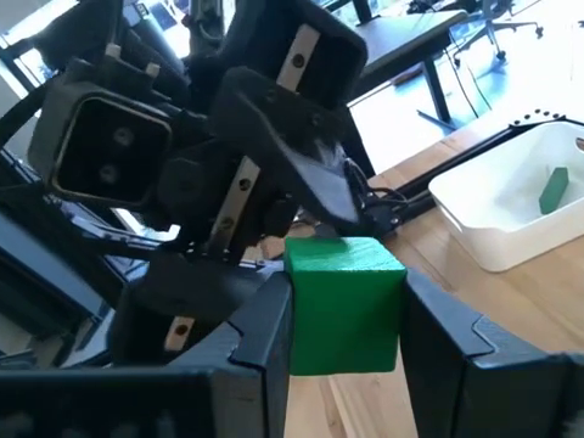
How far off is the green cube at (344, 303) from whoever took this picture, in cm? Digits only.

10.3

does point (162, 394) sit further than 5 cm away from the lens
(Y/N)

N

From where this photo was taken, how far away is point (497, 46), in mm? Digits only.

3092

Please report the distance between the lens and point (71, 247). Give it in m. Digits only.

0.529

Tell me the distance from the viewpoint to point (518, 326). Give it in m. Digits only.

0.406

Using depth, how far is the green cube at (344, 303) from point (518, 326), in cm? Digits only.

38.8

